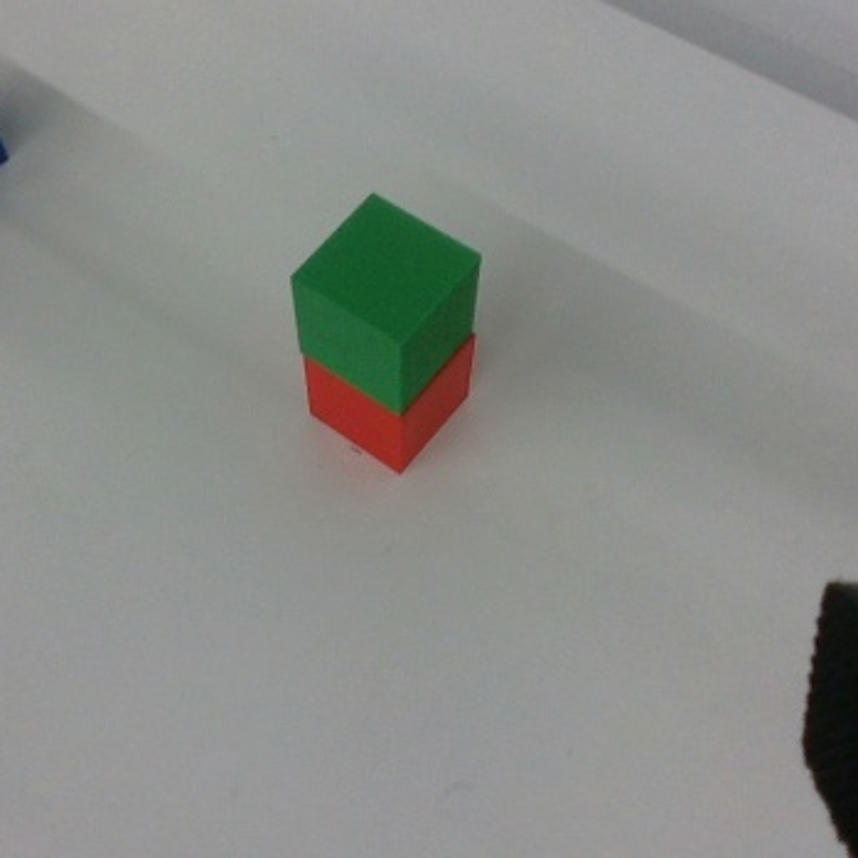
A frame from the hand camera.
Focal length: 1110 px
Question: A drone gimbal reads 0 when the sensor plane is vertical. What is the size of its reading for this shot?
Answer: 61 degrees.

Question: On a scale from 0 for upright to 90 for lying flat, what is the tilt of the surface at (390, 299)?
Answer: 80 degrees.

